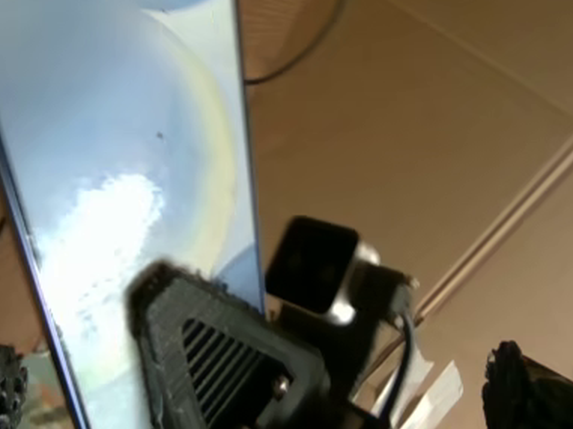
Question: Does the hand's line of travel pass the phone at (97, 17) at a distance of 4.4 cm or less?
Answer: no

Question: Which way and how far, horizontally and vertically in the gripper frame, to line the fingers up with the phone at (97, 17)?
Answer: 3.4 cm left; 6.1 cm up

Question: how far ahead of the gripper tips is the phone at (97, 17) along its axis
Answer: 4.1 cm

